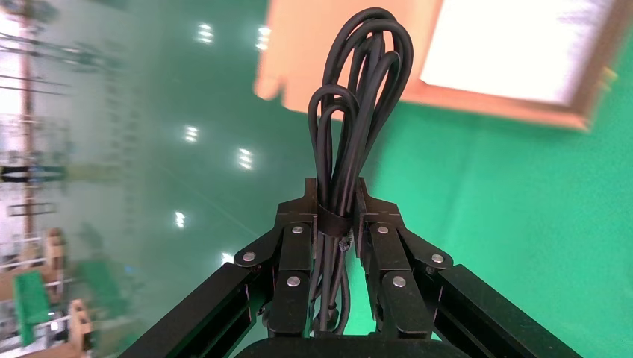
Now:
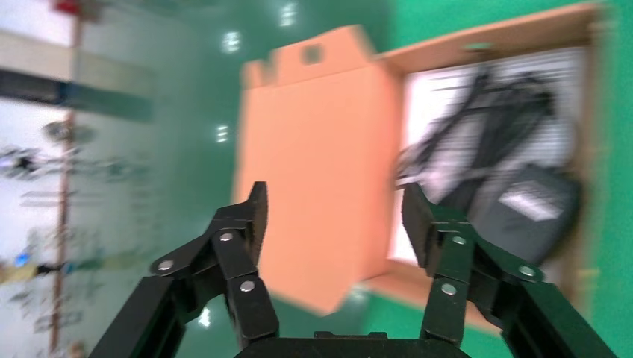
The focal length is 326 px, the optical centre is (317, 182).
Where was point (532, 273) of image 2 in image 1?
on the gripper
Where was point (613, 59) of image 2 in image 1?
out of view
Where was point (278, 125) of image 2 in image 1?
out of view
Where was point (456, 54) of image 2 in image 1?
out of view
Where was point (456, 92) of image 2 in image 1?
out of view
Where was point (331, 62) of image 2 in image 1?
out of view
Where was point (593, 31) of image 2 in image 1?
out of view
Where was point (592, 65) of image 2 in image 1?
out of view
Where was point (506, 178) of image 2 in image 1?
out of view
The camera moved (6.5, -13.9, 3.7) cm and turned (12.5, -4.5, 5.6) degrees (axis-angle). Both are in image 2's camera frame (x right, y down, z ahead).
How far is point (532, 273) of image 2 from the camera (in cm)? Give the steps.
In image 1: it moves with the camera, so can't triangulate
Depth: about 10.1 cm
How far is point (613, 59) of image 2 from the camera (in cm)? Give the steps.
In image 1: out of view, so can't triangulate
Depth: about 24.1 cm
